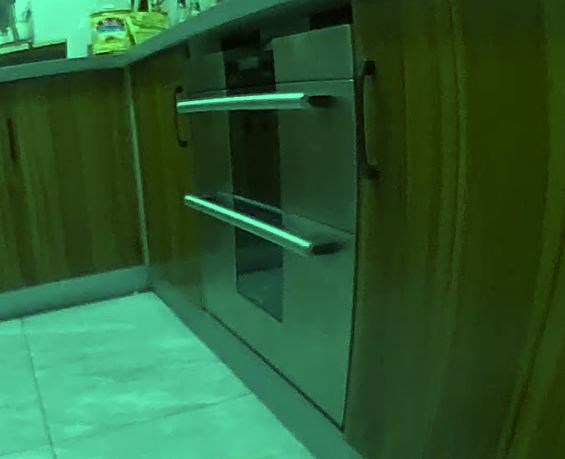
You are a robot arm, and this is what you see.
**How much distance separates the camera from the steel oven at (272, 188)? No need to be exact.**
91 cm

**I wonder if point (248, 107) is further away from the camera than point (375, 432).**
Yes

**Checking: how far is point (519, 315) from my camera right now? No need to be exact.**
49 cm

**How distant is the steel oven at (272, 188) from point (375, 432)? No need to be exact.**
43 cm

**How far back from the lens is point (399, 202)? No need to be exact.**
64 cm

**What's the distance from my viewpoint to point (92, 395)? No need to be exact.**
108 cm

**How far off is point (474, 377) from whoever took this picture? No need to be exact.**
55 cm

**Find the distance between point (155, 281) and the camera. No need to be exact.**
167 cm

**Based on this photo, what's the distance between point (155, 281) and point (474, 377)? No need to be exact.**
129 cm

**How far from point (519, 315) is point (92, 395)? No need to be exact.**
94 cm

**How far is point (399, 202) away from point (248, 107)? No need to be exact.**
33 cm

